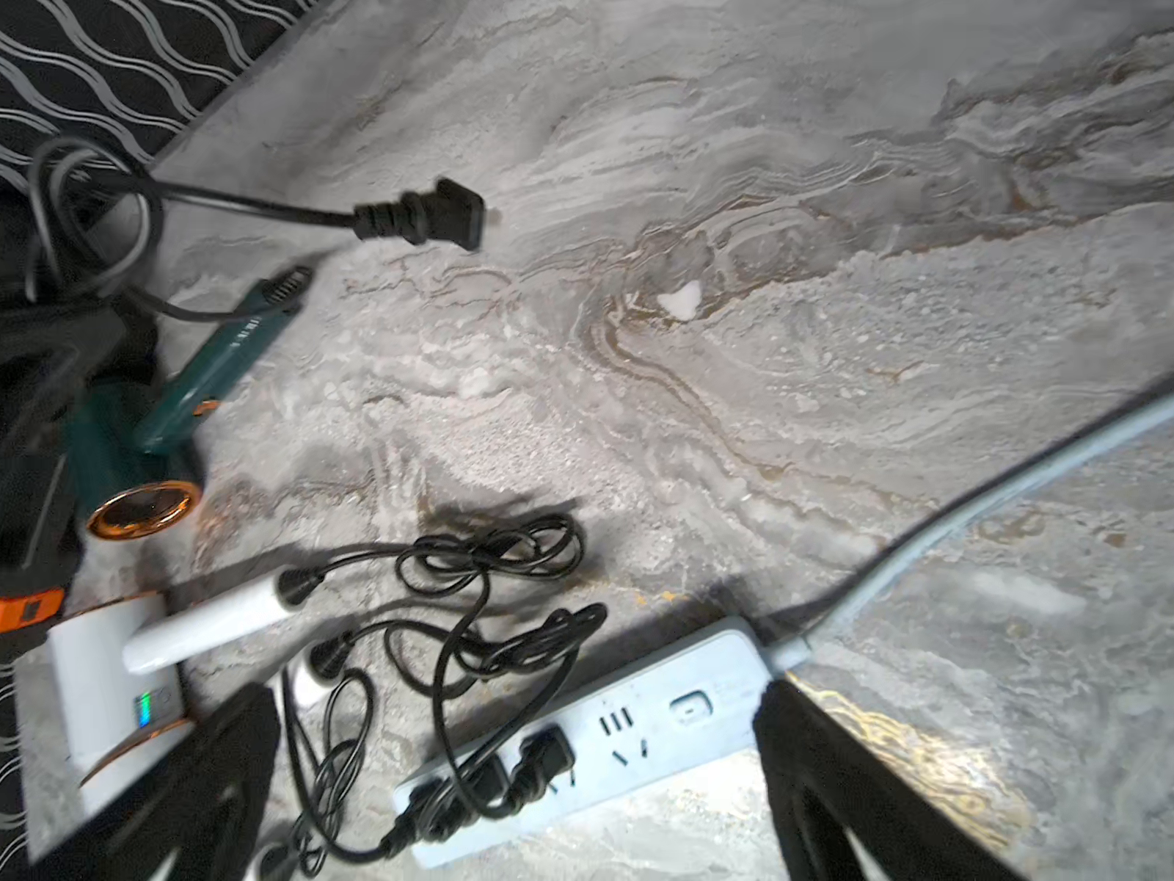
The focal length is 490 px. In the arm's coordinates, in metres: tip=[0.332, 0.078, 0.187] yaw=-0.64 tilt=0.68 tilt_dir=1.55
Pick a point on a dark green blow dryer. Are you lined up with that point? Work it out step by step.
Dark green blow dryer: at (166, 412)
Spot straight below the gripper: (671, 563)
Gap right in the image ≈ -0.375 m
Gap up in the image ≈ 0.083 m
Image right, in the arm's axes = (cos(yaw), sin(yaw)) = (cos(-0.64), sin(-0.64)) = (0.802, -0.597)
Image up, in the arm's axes = (-sin(yaw), cos(yaw)) = (0.597, 0.802)
Move = gap right × image right + gap up × image up = -0.375 × (0.802, -0.597) + 0.083 × (0.597, 0.802) = (-0.251, 0.290) m
New position = tip + move = (0.332, 0.078) + (-0.251, 0.290) = (0.081, 0.368) m
Distance to move = √((-0.251)² + 0.290²) = 0.384 m
Lined up (within 0.02 m)? 0.384 ≥ 0.02, so no
